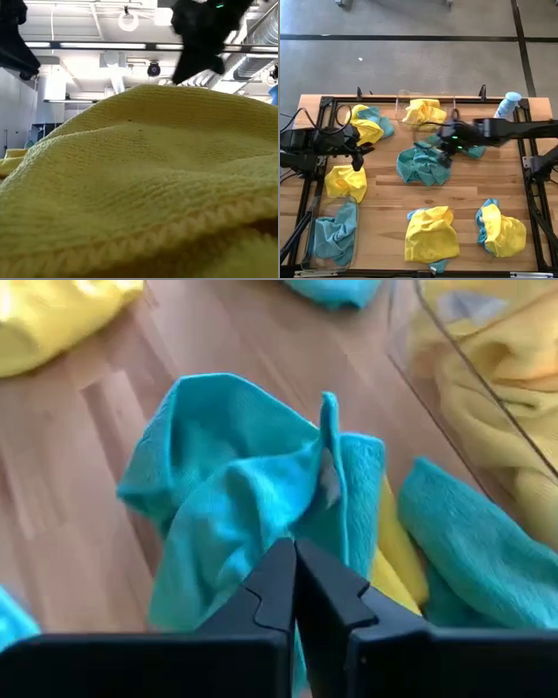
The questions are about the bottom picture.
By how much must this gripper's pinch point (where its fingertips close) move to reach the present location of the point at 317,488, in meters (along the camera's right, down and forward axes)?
(0.019, -0.019, 0.135)

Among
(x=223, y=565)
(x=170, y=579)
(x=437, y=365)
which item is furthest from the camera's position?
(x=437, y=365)

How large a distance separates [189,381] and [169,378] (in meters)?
0.096

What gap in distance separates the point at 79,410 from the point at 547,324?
0.356 metres

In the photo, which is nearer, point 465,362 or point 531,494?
point 531,494

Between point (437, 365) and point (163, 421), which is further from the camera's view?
point (437, 365)

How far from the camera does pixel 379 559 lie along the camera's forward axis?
0.790 feet

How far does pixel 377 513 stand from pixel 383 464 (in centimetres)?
3.3

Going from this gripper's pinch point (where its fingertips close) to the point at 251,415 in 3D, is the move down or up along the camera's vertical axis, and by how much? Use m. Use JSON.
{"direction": "up", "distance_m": 0.070}

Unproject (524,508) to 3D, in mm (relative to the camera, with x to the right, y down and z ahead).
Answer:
(159, 13, 250)

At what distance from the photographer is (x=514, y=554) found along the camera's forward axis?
228 millimetres

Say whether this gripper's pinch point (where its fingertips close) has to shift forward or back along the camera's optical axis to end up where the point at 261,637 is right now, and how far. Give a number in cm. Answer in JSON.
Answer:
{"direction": "back", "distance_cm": 7.4}

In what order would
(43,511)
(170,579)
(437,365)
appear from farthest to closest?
1. (43,511)
2. (437,365)
3. (170,579)

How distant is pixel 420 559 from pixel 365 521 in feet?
0.173

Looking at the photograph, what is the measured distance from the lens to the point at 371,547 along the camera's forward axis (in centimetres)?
23.2

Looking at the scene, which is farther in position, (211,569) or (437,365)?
(437,365)

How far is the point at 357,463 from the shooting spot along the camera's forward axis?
0.239 metres

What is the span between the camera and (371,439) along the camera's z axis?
0.251 m

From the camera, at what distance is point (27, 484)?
31.7 centimetres

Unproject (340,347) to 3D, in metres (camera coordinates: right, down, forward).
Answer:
(0.053, -0.123, 0.327)

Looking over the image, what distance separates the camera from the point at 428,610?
24.3 centimetres

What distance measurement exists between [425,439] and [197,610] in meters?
0.209

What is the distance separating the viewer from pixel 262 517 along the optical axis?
0.217 metres

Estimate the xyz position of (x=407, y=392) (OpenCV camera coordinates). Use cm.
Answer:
(10.3, -7.7, 30.9)

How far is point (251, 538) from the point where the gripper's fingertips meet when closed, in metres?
0.116

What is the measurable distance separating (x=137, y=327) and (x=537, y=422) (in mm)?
338

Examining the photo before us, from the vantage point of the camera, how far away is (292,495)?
0.240 meters
